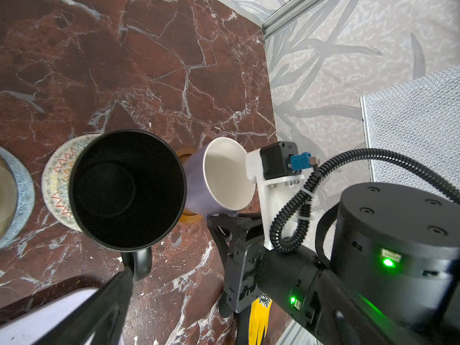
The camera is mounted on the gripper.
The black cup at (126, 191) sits 0.187 m from the gripper's fingertips.
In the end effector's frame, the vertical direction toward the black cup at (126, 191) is down.
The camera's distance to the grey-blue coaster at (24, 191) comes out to 0.182 m.
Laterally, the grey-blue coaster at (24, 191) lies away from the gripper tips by 0.186 m to the left.
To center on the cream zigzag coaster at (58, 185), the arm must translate left.
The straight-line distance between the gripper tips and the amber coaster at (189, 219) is 0.210 m.
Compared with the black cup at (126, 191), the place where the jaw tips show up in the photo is lower.
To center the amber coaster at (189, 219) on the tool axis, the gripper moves 0.052 m to the left and 0.106 m down.
